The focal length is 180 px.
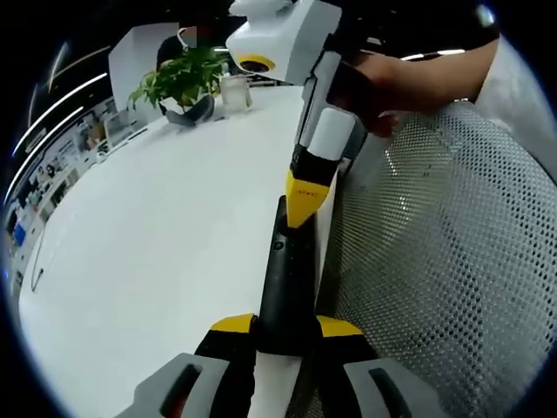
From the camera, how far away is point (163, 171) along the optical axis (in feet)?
0.950

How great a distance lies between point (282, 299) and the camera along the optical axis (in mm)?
113

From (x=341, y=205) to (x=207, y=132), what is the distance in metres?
0.408

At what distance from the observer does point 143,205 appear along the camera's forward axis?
22.4 centimetres

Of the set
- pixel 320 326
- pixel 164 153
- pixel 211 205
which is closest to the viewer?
pixel 320 326

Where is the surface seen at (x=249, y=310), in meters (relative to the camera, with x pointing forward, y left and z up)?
(0.130, 0.030, -0.067)

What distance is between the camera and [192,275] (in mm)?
150

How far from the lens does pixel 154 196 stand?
0.778 ft

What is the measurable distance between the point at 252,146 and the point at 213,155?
0.076 metres

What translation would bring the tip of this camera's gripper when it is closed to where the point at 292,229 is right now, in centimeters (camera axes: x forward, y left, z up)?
(3.5, -0.7, 4.5)

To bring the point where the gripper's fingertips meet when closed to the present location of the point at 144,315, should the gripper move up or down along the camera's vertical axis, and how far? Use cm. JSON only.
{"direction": "down", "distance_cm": 3.6}

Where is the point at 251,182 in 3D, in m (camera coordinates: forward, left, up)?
(0.242, 0.049, 0.056)

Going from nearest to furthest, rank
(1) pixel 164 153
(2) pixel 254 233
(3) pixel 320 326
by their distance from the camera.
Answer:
(3) pixel 320 326 < (2) pixel 254 233 < (1) pixel 164 153

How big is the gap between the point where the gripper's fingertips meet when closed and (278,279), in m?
0.012

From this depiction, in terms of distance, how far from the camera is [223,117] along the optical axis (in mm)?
516

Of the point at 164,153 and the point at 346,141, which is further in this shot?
the point at 164,153

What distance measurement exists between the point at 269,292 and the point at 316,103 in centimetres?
12.1

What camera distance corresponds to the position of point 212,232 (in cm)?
18.5

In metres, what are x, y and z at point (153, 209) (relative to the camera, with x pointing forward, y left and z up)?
(0.215, 0.196, 0.021)

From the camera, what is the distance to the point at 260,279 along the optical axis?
14.9cm

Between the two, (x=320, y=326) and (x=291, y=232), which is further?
(x=291, y=232)

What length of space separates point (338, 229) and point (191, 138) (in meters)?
0.439

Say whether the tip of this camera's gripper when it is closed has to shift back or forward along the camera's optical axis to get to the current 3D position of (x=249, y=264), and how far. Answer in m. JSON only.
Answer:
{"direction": "forward", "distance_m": 0.034}

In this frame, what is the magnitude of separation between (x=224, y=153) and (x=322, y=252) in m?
0.260

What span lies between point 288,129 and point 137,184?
352 mm

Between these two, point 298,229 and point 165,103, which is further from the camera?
point 165,103

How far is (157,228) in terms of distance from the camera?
190mm
